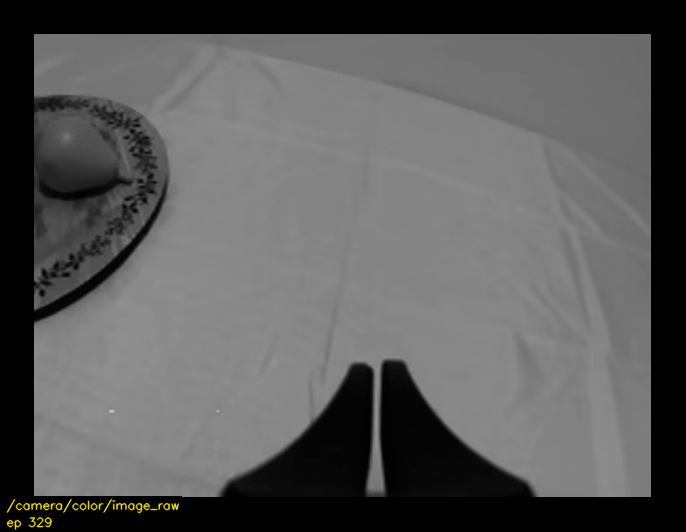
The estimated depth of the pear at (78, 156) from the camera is 34.6cm.
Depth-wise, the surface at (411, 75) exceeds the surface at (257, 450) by 33.7cm.
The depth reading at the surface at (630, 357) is 34.7cm.
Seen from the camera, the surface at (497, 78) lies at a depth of 56.5cm.
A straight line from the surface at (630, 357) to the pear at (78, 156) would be 49.1cm long.
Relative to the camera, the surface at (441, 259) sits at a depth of 39.1cm.
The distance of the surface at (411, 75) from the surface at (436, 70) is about 3.4cm.
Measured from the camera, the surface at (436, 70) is 57.7cm away.
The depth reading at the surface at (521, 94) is 57.1cm.
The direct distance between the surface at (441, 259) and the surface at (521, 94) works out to 32.2cm.
